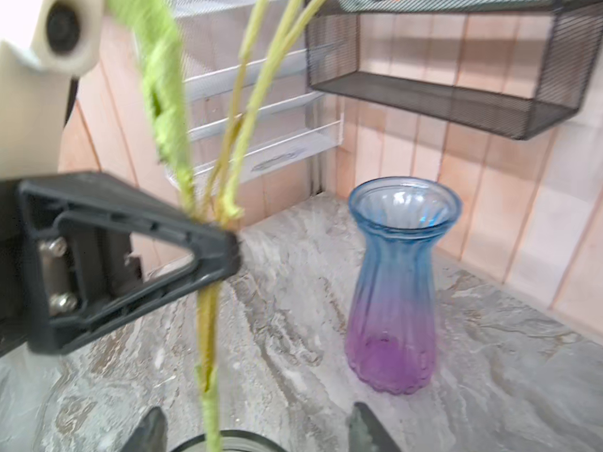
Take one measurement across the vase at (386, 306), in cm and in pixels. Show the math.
Real span ≈ 22.6 cm
Opposite edges: (373, 387), (409, 177)
Span in pixels = √((409 − 373)² + (387 − 177)²) = 213 px
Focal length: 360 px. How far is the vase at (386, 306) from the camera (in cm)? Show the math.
Distance from the camera = focal length × real span / span in pixels = 360 × 22.6 / 213 = 38.2 cm
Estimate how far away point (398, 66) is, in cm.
60.6
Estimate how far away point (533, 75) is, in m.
0.45
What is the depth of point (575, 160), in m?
0.44
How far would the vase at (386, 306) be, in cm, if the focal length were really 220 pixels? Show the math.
Distance from the camera = focal length × real span / span in pixels = 220 × 22.6 / 213 = 23.3 cm
